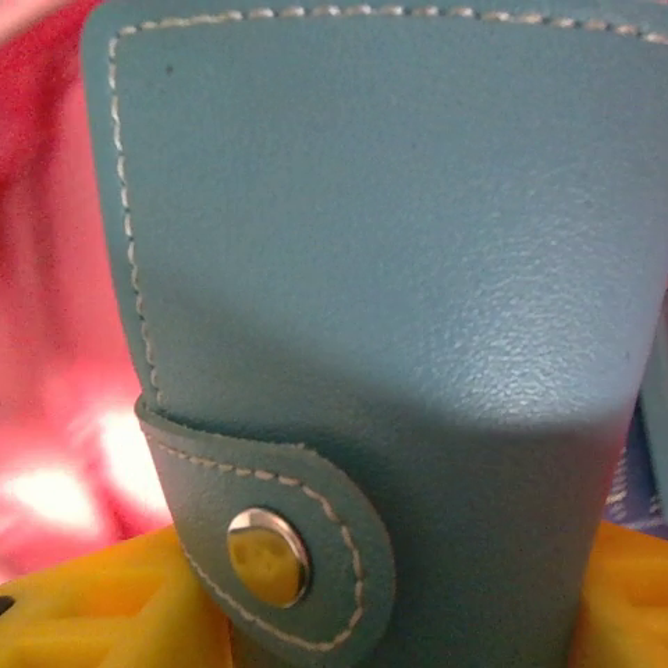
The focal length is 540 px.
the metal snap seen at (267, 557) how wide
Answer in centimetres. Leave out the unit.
1.1

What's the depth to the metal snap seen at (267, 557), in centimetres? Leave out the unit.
5.6

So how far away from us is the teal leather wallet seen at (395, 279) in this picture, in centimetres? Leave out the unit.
5.0

